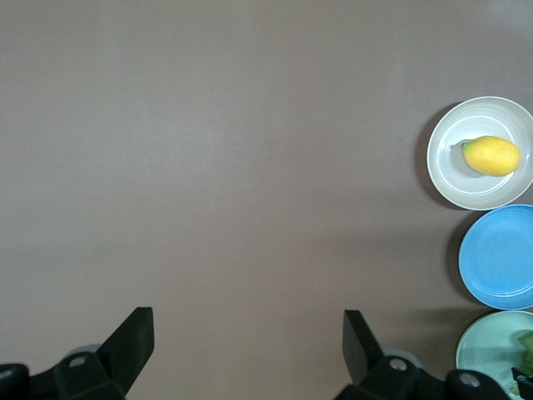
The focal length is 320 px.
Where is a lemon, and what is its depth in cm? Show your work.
Location: (493, 156)
Edges: (487, 174), (494, 137)
Apparent size = √((494 − 487)² + (174 − 137)²) = 38 px
Physical size ≈ 6.2 cm
Distance from the camera = focal length × physical size ÷ apparent size = 320 × 6.2 ÷ 38 = 52.2 cm
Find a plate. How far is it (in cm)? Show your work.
Location: (489, 116)
Edges: (479, 97), (479, 209)
Apparent size = 209 − 97 = 112 px
Physical size ≈ 19.6 cm
Distance from the camera = focal length × physical size ÷ apparent size = 320 × 19.6 ÷ 112 = 56.0 cm
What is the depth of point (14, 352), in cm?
65.7
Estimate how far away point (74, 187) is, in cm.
61.4
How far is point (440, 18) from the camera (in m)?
0.56
